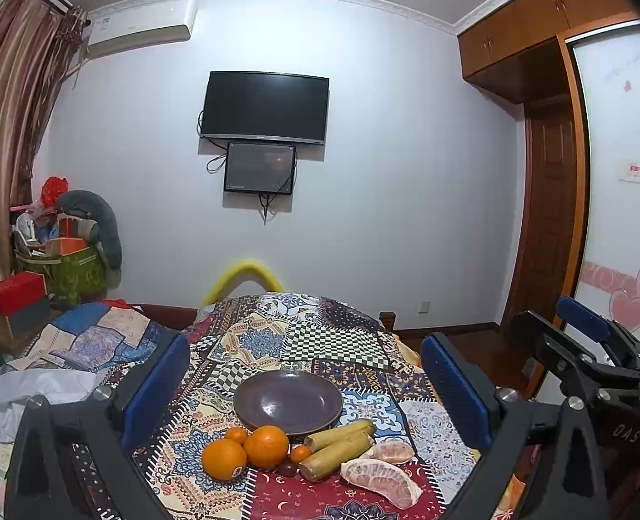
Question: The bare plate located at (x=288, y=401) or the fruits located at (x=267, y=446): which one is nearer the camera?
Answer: The fruits.

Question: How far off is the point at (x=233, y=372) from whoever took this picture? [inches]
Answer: 20.6 inches.

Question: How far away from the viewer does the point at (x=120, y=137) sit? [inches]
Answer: 52.6 inches.

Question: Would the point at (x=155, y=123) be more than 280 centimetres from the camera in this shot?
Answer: No.

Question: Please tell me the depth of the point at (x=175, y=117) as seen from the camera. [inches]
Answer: 54.7 inches.

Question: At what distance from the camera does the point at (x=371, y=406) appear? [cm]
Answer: 46.7 centimetres.

